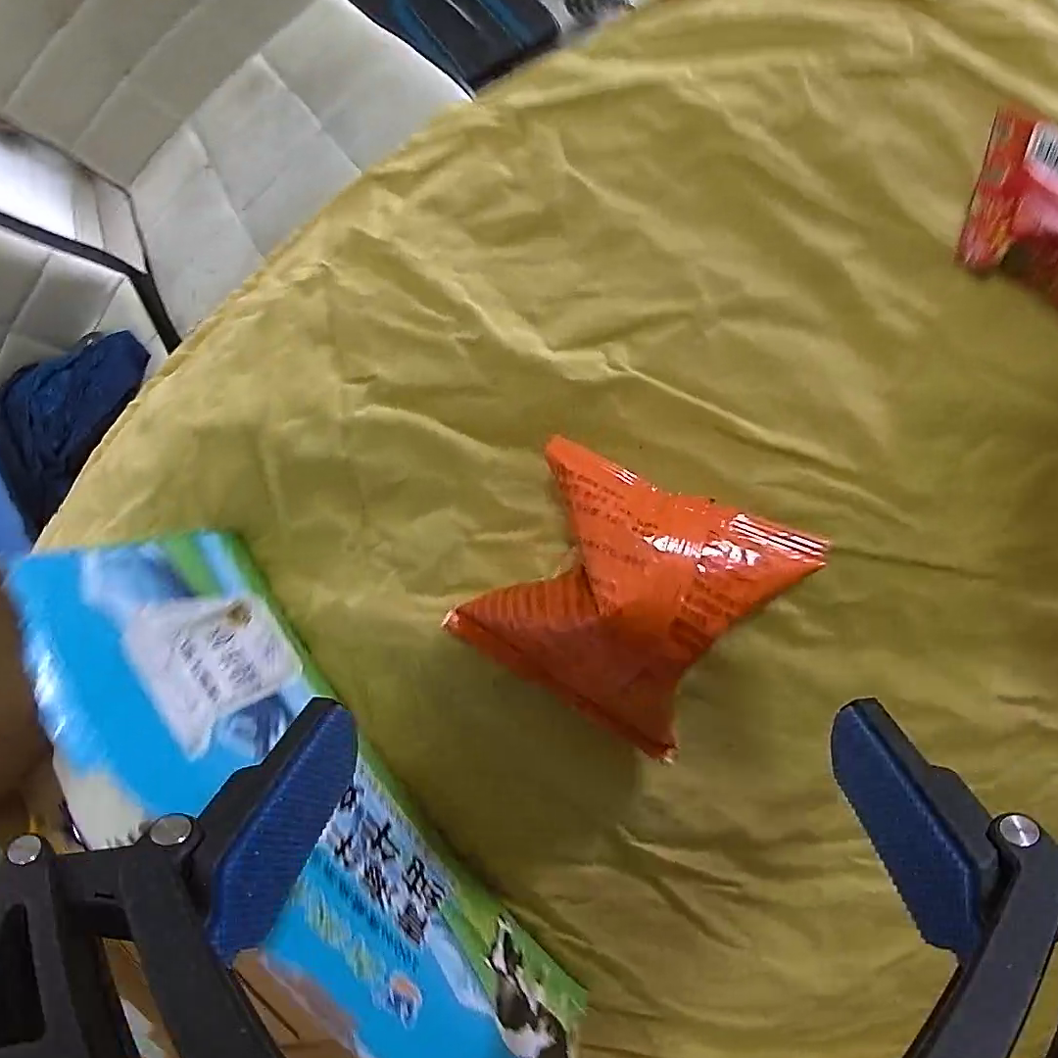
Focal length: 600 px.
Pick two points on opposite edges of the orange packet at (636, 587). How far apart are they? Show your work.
True size ≈ 7.3 cm
Edge pixels: (568, 704), (690, 496)
Size in the image = √((690 − 568)² + (704 − 496)²) = 241 px
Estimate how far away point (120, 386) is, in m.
0.510
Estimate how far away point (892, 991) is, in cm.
18.1
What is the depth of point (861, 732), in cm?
9.5
